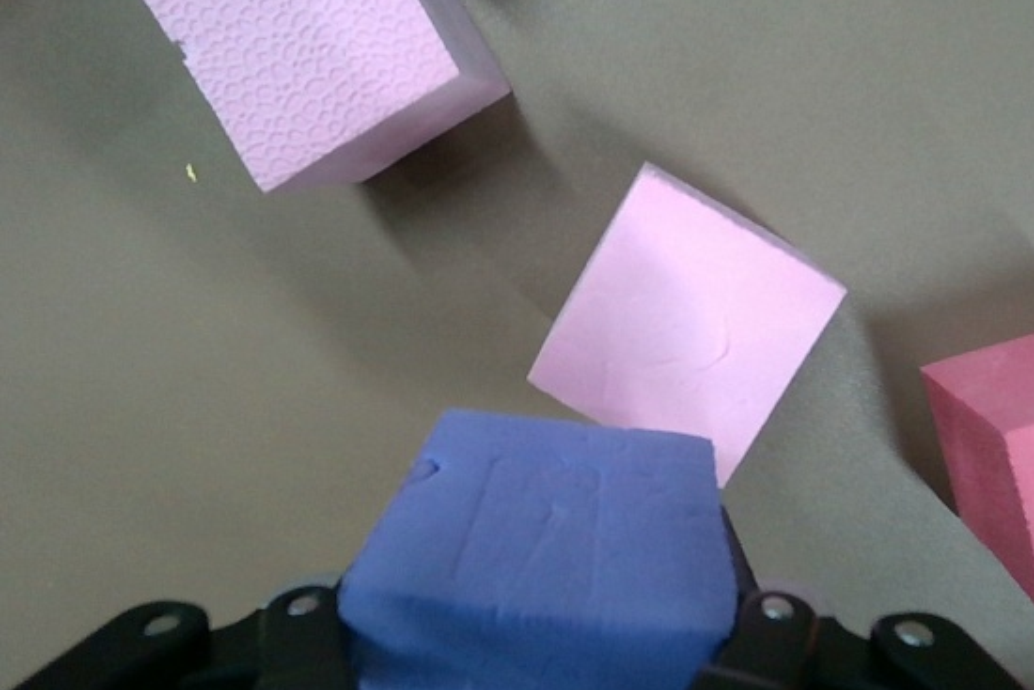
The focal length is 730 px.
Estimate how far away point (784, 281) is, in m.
0.182
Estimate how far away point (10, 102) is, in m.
0.245
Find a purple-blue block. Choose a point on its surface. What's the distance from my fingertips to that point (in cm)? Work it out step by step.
Where the fingertips would meet: pixel (561, 561), depth ≈ 16.4 cm
Purple-blue block: pixel (540, 580), depth ≈ 11.1 cm
Ahead = object depth − fingertip depth = 11.1 − 16.4 = -5.3 cm
Right of the fingertips ≈ 0.0 cm
Down from the fingertips ≈ -1.7 cm
Straight-line distance = √(ahead² + right² + down²) = √((-5.3)² + 0.0² + (-1.7)²) = 5.6 cm
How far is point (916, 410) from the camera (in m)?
0.248
